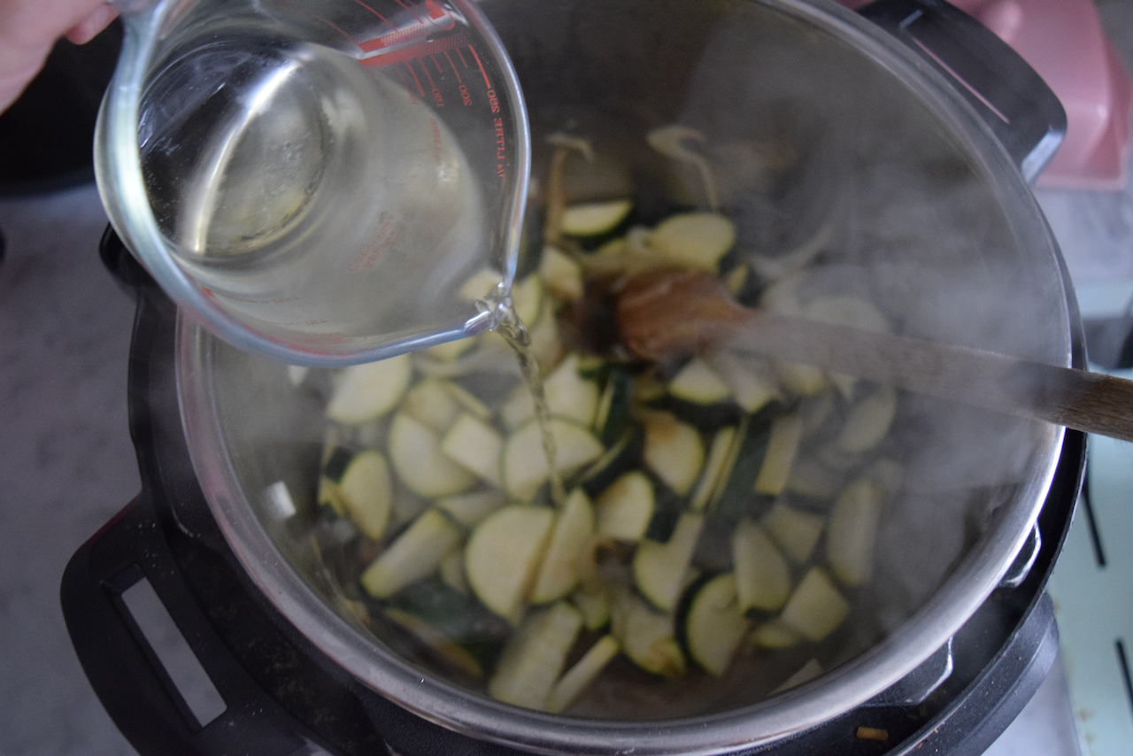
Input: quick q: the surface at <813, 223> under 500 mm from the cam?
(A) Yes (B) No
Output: A
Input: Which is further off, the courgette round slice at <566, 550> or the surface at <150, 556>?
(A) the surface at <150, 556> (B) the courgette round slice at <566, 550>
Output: B
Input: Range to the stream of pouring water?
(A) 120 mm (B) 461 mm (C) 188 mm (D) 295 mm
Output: D
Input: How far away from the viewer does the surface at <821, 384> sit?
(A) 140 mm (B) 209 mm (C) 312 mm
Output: C
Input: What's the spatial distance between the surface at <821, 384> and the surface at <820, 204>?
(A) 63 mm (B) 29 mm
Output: A
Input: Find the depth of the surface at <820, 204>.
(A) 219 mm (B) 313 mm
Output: B
